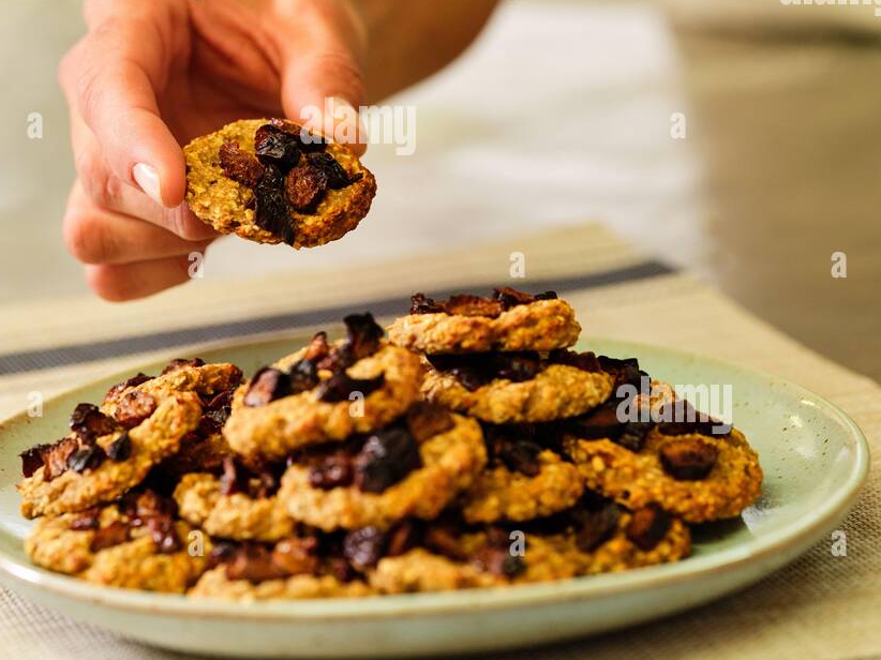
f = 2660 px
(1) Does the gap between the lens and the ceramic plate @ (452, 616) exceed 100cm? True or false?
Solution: false
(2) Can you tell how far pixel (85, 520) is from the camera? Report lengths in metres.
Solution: 0.791m
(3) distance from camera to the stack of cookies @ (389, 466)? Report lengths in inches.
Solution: 29.7in
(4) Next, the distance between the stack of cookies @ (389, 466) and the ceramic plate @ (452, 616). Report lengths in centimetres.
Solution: 5.0cm
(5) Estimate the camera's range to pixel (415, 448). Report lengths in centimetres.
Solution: 76.3cm
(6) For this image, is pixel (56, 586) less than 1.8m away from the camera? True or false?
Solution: true
